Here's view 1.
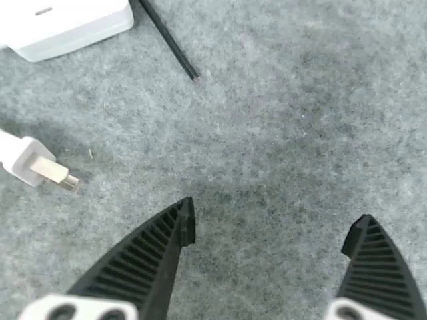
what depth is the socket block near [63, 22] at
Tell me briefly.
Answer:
11.6 cm.
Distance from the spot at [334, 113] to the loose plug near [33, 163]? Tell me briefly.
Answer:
About 13.4 cm apart.
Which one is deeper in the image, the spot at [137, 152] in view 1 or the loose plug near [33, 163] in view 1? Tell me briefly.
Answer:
Probably the spot at [137, 152] in view 1.
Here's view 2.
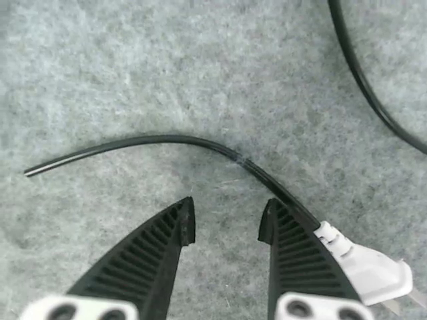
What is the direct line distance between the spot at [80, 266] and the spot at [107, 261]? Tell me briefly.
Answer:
Straight line: 5.3 cm.
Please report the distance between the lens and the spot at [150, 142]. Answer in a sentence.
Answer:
I'd estimate 12.3 cm.
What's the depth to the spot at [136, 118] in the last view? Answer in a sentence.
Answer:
I'd say 12.3 cm.
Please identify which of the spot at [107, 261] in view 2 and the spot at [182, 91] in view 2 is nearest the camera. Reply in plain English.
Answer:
The spot at [107, 261] in view 2, by the look of it.
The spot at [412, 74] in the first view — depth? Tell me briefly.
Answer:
Approximately 15.8 cm.
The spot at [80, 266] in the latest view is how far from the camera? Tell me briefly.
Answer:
12.9 cm.
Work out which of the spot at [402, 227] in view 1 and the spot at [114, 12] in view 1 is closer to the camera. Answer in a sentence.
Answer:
The spot at [114, 12] in view 1 sits closer.
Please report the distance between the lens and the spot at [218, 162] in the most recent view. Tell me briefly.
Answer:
About 12.7 cm from the camera.
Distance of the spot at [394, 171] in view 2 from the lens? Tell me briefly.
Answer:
13.4 cm from the camera.
